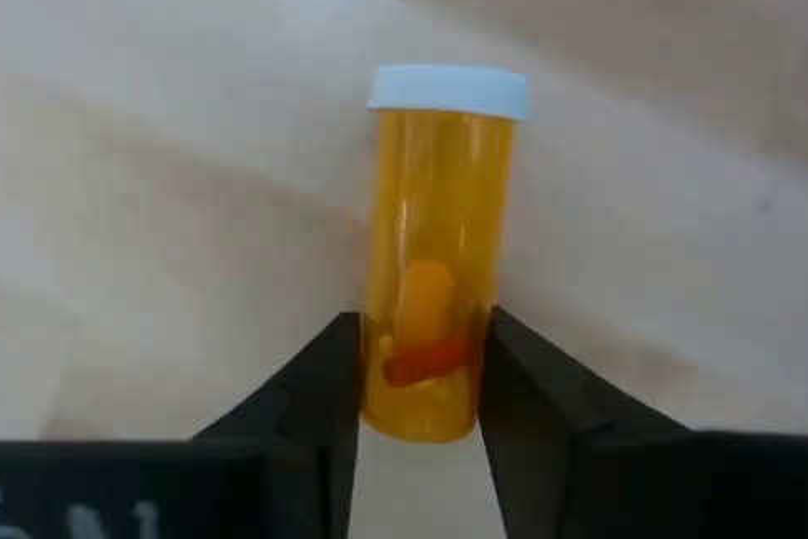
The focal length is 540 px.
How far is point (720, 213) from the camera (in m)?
0.110
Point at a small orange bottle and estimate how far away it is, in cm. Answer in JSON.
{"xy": [438, 255], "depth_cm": 8.9}
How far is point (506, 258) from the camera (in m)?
0.112
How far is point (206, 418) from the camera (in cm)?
11.7
